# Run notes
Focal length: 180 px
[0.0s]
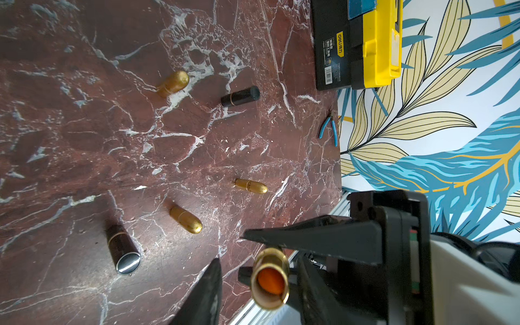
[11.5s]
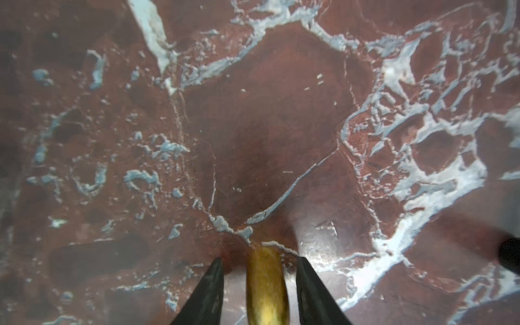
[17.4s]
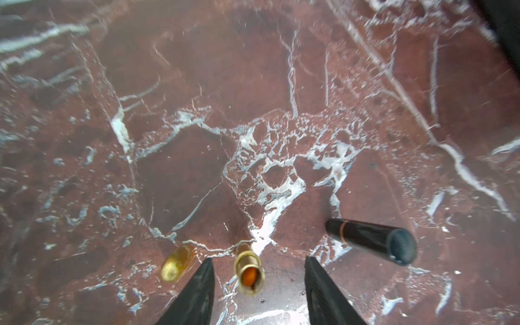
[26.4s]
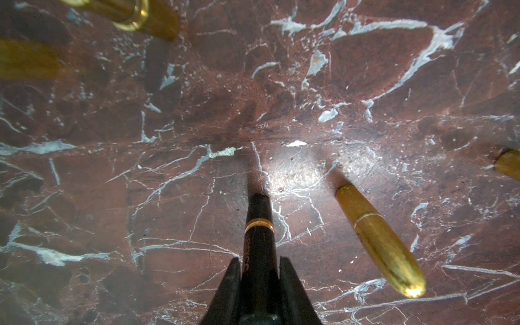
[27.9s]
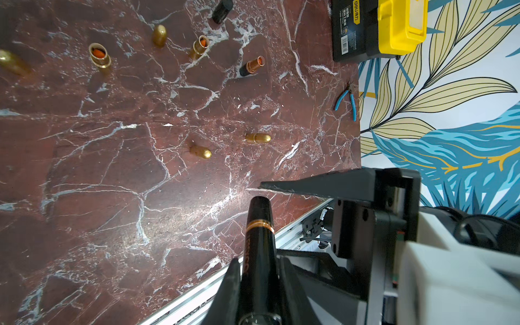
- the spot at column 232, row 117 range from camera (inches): 14.9
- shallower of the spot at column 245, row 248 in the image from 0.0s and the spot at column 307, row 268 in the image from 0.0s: spot at column 307, row 268 in the image from 0.0s
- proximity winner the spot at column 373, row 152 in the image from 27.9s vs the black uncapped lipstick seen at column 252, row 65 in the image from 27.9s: black uncapped lipstick seen at column 252, row 65 in the image from 27.9s
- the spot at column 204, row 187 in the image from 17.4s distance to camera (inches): 6.9
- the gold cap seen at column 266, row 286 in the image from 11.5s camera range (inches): 2.9
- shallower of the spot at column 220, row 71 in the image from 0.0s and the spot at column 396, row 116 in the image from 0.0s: spot at column 220, row 71 in the image from 0.0s
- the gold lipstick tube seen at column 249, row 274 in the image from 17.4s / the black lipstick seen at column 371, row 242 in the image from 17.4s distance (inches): 3.3
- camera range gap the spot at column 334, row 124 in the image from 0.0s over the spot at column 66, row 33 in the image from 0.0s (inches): 17.4
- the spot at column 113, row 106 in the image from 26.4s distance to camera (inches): 4.8
